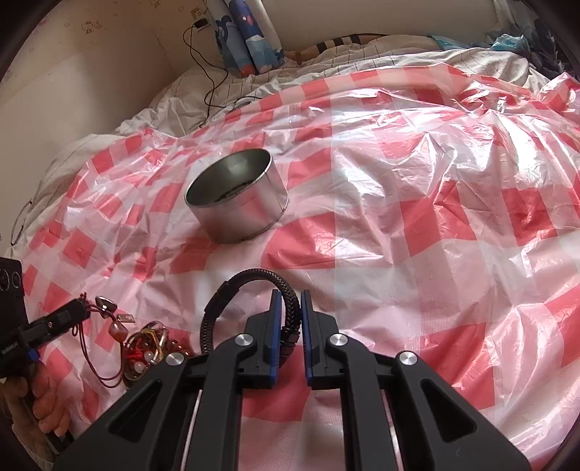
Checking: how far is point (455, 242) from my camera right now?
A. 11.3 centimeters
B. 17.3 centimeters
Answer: A
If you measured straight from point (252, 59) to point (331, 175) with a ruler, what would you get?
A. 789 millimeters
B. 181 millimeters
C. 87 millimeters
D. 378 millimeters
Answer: A
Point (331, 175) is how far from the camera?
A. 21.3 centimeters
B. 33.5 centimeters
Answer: A
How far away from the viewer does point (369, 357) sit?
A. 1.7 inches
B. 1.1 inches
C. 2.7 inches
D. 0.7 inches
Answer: C
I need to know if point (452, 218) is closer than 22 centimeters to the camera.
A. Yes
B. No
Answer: A
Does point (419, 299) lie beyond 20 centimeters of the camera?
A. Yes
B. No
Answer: B
